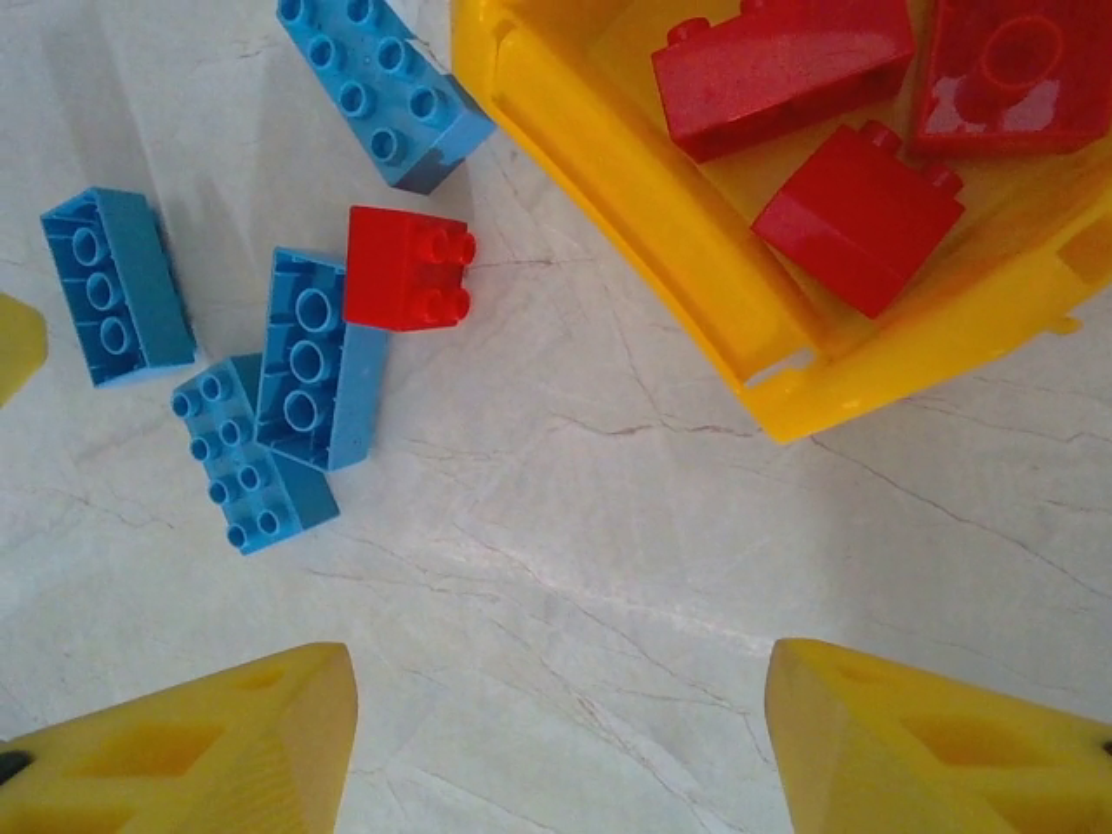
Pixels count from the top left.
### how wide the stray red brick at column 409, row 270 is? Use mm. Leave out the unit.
34

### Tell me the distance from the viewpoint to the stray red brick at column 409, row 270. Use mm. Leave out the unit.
182

